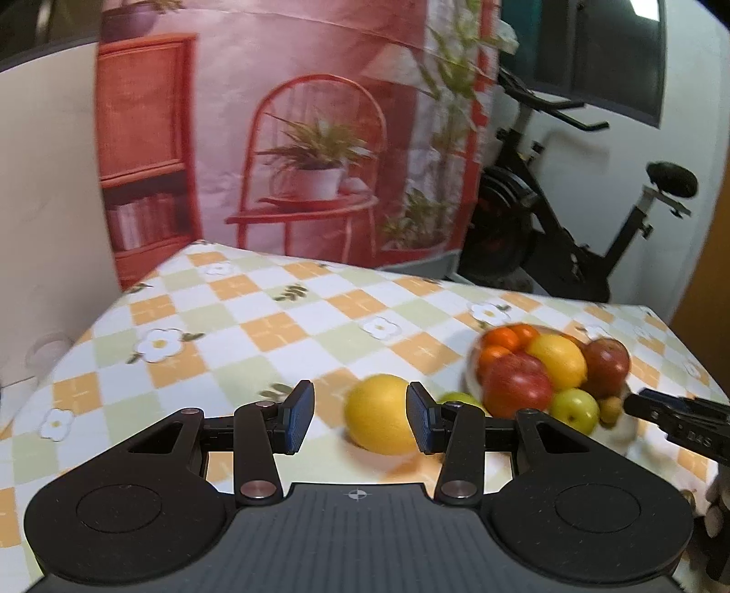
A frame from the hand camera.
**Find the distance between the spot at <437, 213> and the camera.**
1.182 metres.

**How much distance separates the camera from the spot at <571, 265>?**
1.042 metres.

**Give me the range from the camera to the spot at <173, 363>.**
0.290 metres.

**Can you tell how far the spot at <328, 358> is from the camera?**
0.324 metres.

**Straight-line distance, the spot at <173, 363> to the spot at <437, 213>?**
1.079 metres.

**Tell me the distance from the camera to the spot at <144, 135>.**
0.513 metres.

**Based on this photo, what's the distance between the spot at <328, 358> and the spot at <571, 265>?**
1.083 metres.

